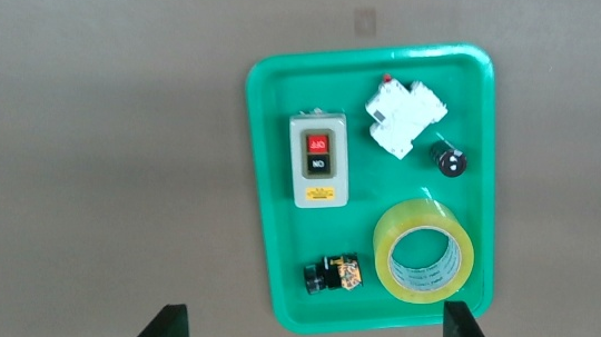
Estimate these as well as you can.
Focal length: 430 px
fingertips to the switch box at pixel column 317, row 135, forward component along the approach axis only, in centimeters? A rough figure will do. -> 28 centimeters
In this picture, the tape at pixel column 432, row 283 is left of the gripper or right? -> right
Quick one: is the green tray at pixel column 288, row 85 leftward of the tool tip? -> yes
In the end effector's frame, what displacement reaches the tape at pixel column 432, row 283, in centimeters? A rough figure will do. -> right: 11 centimeters, down: 12 centimeters and forward: 33 centimeters
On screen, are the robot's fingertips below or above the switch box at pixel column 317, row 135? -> below
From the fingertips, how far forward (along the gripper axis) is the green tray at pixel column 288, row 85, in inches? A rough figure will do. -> 13 inches
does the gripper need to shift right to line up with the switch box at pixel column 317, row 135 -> no
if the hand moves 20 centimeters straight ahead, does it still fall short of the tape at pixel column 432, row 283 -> yes
